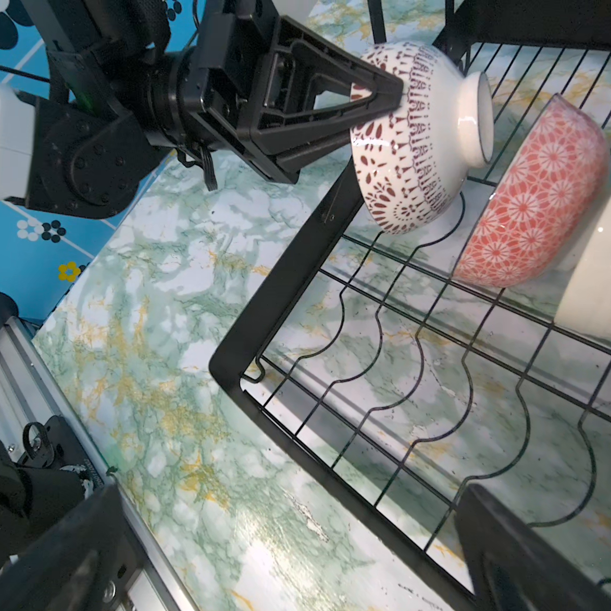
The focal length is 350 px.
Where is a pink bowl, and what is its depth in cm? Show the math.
Position in the image: (557, 174)
Edges: (500, 182), (575, 228)
Size in pixels = √((575 − 500)² + (228 − 182)²) = 88 px
Real size ≈ 4.8 cm
Distance = focal length × real size ÷ size in pixels = 350 × 4.8 ÷ 88 = 19.1 cm
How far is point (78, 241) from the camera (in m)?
0.505
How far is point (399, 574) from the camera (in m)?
0.231
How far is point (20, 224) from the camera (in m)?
0.451
